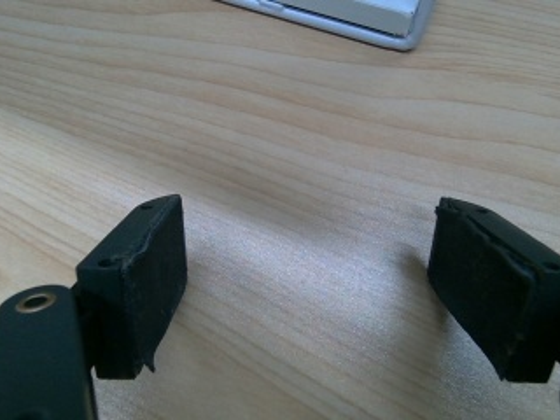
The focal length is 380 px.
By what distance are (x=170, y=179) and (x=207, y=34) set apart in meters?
0.069

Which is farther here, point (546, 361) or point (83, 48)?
point (83, 48)

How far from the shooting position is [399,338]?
0.317ft

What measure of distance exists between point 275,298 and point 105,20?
13.5 cm

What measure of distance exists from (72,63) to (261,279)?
0.112 meters

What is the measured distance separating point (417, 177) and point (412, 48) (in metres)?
0.060

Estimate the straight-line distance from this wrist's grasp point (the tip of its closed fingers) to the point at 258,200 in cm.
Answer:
1.8

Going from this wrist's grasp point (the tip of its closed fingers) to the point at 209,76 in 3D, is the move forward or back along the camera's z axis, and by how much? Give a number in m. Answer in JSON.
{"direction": "forward", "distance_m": 0.028}

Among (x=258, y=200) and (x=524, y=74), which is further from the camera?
(x=524, y=74)

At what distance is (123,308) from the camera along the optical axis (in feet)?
0.203

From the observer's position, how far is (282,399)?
0.293ft

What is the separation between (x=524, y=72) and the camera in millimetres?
143

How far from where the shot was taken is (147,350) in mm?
69

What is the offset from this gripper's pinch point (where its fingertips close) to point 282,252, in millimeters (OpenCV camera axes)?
(-7, 6, -5)

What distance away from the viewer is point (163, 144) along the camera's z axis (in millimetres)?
125

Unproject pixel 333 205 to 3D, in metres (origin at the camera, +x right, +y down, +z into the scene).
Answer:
(0.016, -0.001, 0.115)

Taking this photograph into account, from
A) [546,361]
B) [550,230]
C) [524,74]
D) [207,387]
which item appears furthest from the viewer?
[524,74]

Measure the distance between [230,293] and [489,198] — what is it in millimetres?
83

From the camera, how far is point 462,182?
0.119m

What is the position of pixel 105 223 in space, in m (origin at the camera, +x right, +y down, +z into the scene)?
(-0.051, 0.004, 0.111)

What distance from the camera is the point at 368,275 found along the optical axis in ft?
0.343

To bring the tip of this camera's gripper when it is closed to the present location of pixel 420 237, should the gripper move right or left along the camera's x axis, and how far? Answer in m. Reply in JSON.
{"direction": "right", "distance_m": 0.033}

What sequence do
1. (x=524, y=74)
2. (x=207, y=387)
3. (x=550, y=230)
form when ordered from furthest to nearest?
(x=524, y=74), (x=550, y=230), (x=207, y=387)

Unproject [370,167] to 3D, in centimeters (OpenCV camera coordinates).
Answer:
(2.9, -1.4, 12.2)

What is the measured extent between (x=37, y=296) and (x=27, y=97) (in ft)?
0.342

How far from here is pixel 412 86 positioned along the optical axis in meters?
0.139
